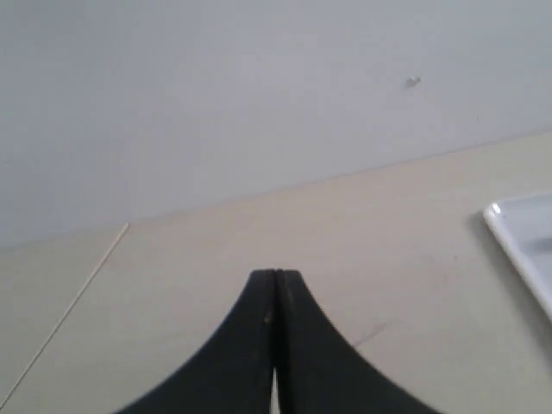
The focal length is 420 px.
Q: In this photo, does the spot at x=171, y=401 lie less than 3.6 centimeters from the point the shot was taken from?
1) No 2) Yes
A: 1
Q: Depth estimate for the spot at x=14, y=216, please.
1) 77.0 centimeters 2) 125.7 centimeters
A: 1
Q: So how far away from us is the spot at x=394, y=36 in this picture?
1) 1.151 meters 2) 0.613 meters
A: 2
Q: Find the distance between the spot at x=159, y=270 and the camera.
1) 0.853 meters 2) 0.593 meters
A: 2
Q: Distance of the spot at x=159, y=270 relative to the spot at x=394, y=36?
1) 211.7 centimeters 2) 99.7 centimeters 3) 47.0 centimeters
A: 3
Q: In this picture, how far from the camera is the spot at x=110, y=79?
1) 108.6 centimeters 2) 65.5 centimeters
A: 2
